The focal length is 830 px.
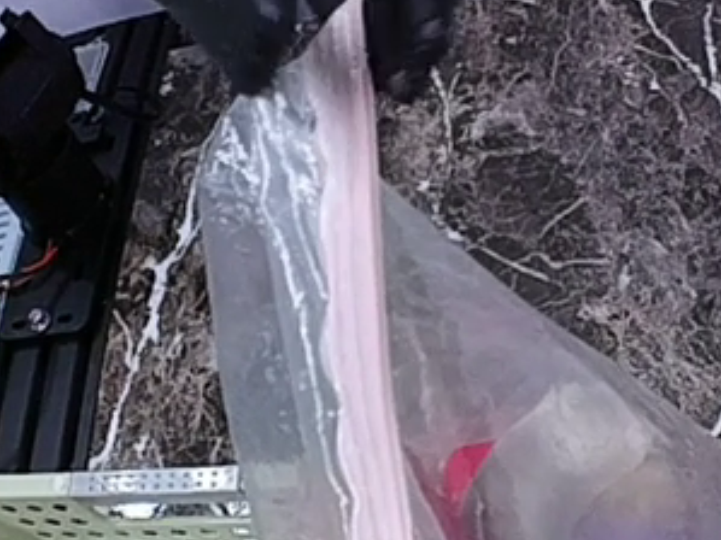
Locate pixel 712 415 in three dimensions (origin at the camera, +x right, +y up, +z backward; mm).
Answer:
(167, -69, -365)

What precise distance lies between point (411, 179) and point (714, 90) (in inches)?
7.93

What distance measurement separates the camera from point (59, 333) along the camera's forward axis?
476mm

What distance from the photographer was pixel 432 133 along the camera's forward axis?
509 mm

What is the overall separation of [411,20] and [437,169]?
395 millimetres

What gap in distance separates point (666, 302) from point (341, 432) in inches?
13.48

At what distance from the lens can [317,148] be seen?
10.8 centimetres

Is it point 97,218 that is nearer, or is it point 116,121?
point 97,218

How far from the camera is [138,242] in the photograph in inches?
20.20

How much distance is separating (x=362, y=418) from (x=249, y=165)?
0.041 metres

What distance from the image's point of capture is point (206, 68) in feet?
1.972

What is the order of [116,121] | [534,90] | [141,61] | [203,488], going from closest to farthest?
[203,488] < [534,90] < [116,121] < [141,61]

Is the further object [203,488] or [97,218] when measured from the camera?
[97,218]

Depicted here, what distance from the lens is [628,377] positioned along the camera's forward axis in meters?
0.370

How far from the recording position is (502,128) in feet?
1.637

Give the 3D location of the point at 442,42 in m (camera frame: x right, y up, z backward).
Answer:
(0.010, 0.029, -0.101)

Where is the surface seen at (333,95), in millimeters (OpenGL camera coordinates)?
(-4, 23, -108)

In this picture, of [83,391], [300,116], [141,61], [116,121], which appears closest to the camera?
[300,116]

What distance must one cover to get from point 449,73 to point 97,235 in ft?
0.830

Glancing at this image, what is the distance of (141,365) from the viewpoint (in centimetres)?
45.7

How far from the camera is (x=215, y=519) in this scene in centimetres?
33.4

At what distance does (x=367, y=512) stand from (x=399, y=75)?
0.055 meters

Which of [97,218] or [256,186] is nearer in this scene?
[256,186]
